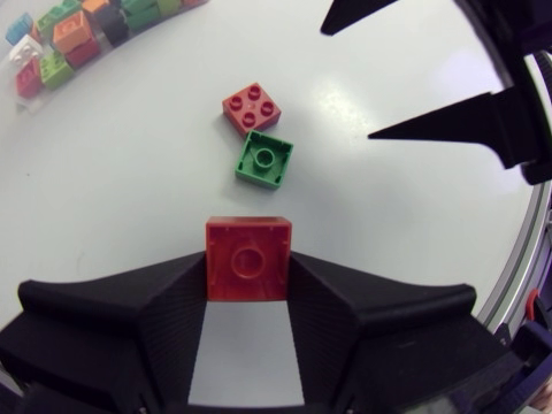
If I drew a straight line from point (117,211) to point (159,174), how long would it be (cm)? Round it. 4cm
I'd like the distance from the camera to point (133,93). Measure in cm. Round it. 18cm
What's the spatial distance between point (188,347) and point (133,93) (cm)? Round it. 20cm
how far away is point (353,222) from the camera in this shot
Measure in cm. Round it. 20cm
